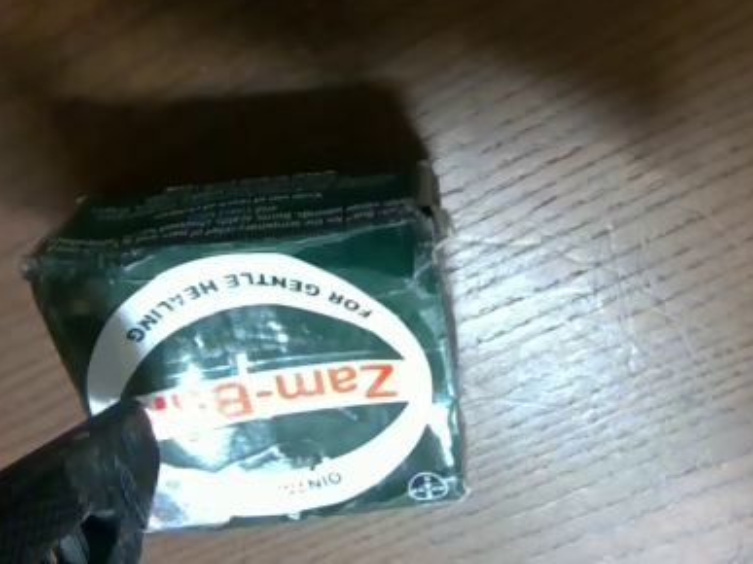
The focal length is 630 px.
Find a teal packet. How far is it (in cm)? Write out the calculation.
Location: (240, 298)
Opposite edges: (67, 371), (452, 329)
Size in the image = sqrt((452 - 67)**2 + (371 - 329)**2) = 387 px
Physical size ~ 6.1 cm
Distance from the camera = focal length * physical size / size in the image = 630 * 6.1 / 387 = 9.9 cm
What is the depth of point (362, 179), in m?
0.106
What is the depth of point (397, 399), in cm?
10.9
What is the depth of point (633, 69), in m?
0.114
